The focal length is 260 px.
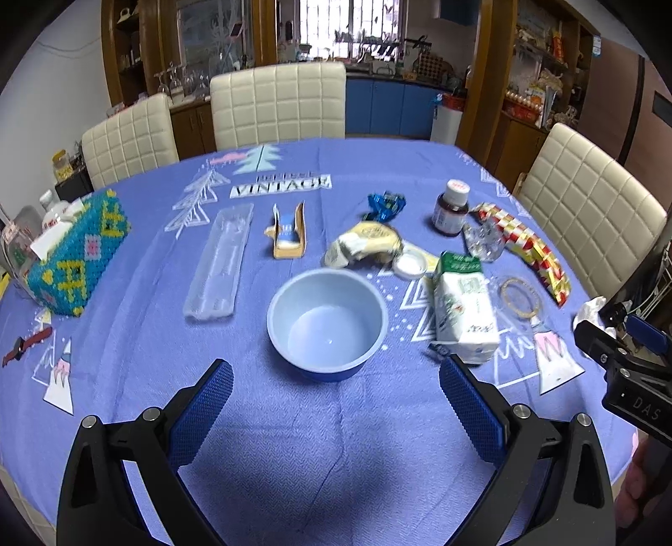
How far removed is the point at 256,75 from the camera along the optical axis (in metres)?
0.517

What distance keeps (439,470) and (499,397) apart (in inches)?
5.16

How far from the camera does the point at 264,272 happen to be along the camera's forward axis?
0.274 metres

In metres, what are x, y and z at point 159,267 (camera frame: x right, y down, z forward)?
(-0.230, -0.024, 0.278)

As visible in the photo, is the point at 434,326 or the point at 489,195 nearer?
the point at 434,326

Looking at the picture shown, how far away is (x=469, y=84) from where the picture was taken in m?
1.292

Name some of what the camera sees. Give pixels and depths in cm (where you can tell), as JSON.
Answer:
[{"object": "clear plastic tray", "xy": [220, 260]}, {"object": "beaded tissue box", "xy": [80, 256]}, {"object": "blue paper cup", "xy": [327, 323], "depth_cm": 22.4}]

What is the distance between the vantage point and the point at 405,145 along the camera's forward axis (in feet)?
1.753

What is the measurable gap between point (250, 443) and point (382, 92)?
3181 mm

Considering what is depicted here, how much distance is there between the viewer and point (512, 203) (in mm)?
395

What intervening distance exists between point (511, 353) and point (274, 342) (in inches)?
8.80

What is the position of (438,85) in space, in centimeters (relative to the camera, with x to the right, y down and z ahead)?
(128.3, -250.5, 232.2)

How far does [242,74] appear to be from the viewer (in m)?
0.507

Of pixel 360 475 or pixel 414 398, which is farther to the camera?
pixel 414 398

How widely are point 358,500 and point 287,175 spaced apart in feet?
1.504

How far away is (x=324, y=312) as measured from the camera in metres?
0.228

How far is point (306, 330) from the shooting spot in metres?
0.221

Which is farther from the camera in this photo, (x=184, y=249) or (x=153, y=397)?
(x=184, y=249)
